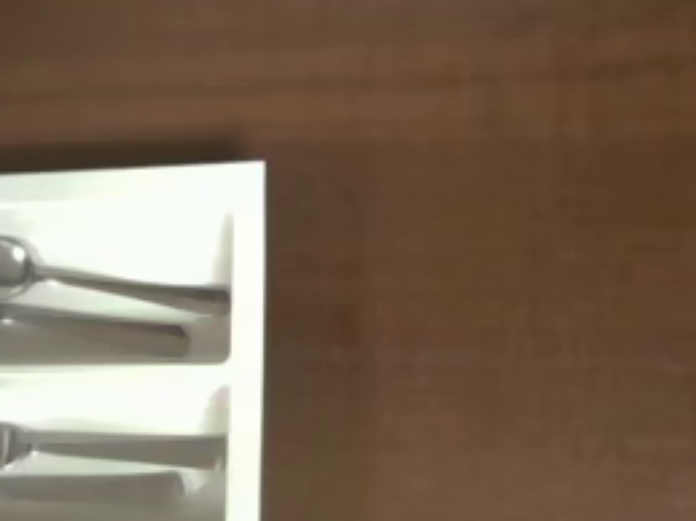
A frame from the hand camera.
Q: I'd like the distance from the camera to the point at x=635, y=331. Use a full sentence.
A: The distance between the lens and the point at x=635, y=331 is 501 mm.
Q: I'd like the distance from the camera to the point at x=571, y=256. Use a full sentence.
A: The distance between the lens and the point at x=571, y=256 is 515 mm.
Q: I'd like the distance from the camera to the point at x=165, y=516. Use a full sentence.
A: The distance between the lens and the point at x=165, y=516 is 498 mm.
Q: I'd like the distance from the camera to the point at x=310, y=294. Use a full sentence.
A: The distance between the lens and the point at x=310, y=294 is 526 mm.
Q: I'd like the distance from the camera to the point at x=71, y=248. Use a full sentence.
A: The distance between the lens and the point at x=71, y=248 is 534 mm.
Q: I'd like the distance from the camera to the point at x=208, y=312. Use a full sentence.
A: The distance between the lens and the point at x=208, y=312 is 522 mm.
